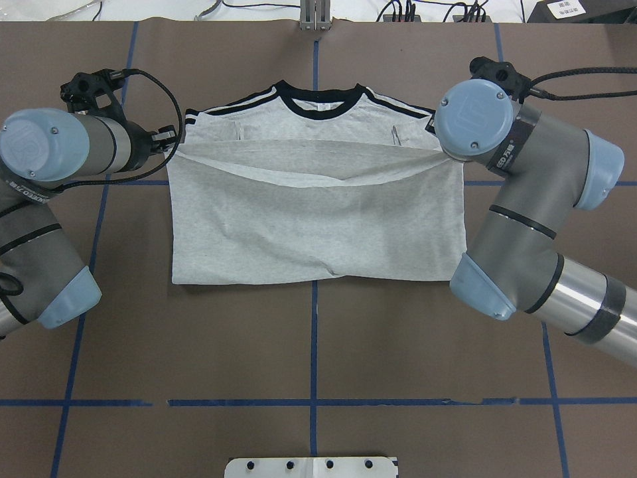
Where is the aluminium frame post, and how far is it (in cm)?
(314, 14), 99.2 cm
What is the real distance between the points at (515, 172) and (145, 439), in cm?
66.8
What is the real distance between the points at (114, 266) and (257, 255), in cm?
25.5
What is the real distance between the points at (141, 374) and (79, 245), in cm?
27.2
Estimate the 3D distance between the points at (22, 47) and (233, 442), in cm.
94.3
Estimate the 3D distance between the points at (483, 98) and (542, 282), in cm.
19.8
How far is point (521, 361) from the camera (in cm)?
78.7
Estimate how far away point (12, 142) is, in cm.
48.0
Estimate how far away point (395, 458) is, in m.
0.724
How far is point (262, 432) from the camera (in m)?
0.738
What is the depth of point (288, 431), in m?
0.740
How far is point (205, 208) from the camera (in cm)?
85.9
